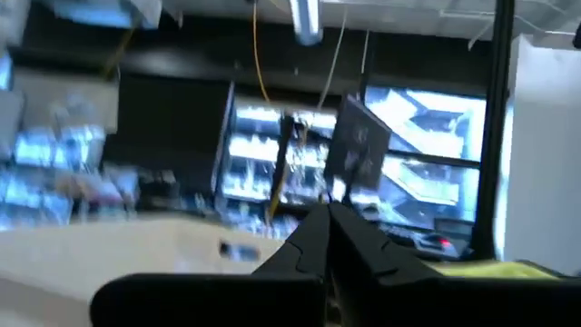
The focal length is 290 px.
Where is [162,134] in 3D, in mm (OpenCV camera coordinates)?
(-1312, -317, 2934)

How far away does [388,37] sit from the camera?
2988 mm

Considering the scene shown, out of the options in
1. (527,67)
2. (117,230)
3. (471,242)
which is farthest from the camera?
(527,67)

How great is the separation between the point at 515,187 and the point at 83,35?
175.60 inches

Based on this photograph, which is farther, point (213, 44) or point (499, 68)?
point (213, 44)

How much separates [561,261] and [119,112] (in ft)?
13.68

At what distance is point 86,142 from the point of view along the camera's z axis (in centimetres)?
292.7

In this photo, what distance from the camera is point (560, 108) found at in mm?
2497

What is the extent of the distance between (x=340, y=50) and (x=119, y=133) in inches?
95.45

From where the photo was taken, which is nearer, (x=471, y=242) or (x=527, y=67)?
(x=471, y=242)

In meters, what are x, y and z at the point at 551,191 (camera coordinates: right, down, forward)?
(2.124, 0.203, 2.388)

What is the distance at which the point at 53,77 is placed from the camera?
308.7cm

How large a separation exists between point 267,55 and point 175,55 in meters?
0.98

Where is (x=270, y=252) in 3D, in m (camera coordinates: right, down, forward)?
(-0.039, 0.152, 0.518)

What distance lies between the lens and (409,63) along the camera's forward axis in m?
2.92

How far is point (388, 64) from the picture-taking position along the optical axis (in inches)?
115.99

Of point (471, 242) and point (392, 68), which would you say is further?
point (392, 68)

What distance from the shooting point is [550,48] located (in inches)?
103.03

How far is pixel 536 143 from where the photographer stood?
2.46 metres

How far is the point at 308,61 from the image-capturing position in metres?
3.04

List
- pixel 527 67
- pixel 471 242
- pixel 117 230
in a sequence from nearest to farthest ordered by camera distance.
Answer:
pixel 117 230
pixel 471 242
pixel 527 67

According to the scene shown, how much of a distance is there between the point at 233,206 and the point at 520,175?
2559 mm

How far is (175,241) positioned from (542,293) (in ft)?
1.86
